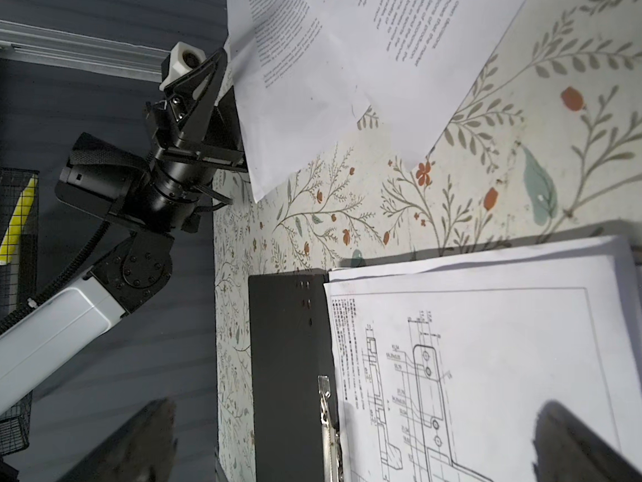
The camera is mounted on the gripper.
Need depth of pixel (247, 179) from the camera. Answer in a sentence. Its depth is about 21.1 inches.
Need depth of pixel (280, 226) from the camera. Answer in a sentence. Its depth is about 16.7 inches.
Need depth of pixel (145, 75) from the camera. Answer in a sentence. Its depth is about 30.5 inches.
